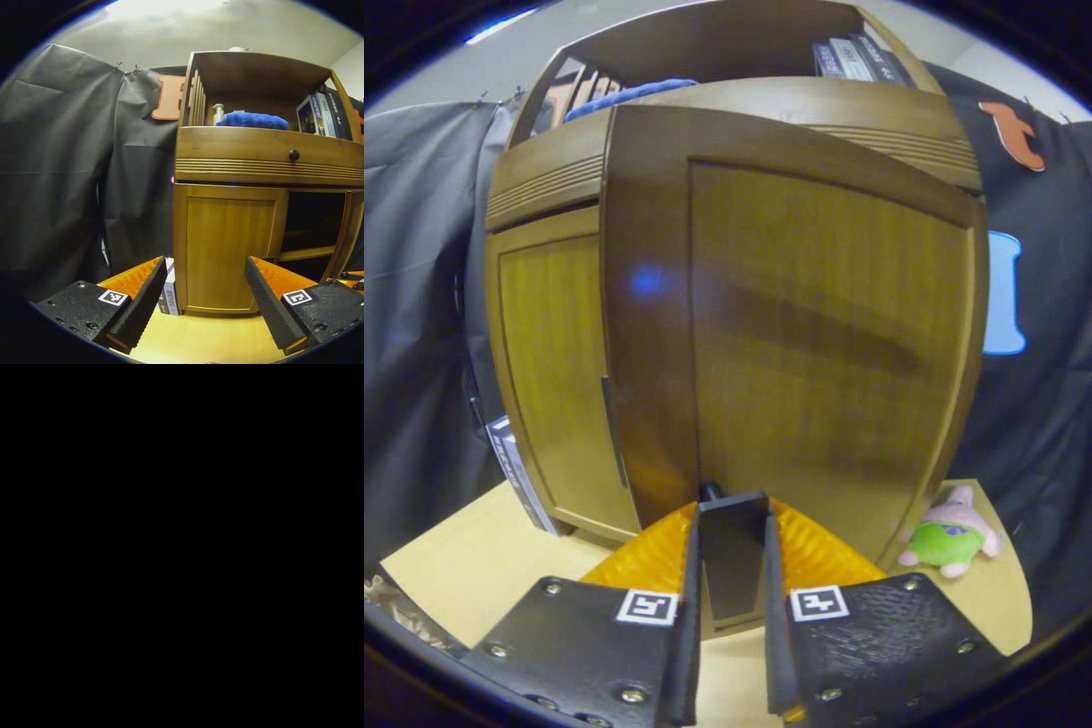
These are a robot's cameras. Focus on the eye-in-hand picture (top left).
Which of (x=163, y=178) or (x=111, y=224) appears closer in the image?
(x=111, y=224)

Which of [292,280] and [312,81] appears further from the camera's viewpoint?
[312,81]

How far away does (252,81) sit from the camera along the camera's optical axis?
59.0 cm

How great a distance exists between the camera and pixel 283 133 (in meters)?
0.317

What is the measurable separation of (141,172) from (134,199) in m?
0.148

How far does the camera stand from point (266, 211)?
0.329 m

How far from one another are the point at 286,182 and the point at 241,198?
0.116 m

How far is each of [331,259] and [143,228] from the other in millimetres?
807

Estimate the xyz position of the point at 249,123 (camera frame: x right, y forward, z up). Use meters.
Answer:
(0.172, 0.369, 0.173)

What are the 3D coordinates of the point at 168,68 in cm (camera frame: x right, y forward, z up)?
(-12.7, 80.7, 83.6)

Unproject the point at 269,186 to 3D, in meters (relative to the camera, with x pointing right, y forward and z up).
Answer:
(0.199, 0.333, -0.013)

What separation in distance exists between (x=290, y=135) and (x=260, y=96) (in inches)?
22.06

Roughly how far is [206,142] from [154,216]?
0.554 metres

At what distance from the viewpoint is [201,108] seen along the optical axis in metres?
0.698

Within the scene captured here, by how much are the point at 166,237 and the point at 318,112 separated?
938mm

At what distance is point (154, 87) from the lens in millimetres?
818

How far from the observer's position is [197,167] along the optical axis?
1.216 feet

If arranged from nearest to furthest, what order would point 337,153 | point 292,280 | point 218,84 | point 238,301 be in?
point 292,280, point 337,153, point 238,301, point 218,84

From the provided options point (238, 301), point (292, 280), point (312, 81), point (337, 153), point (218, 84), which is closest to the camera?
point (292, 280)

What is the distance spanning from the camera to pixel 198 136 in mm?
379

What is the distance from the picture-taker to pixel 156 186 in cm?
80.0

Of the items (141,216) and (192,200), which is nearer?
(192,200)

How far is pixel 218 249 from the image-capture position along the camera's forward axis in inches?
14.06
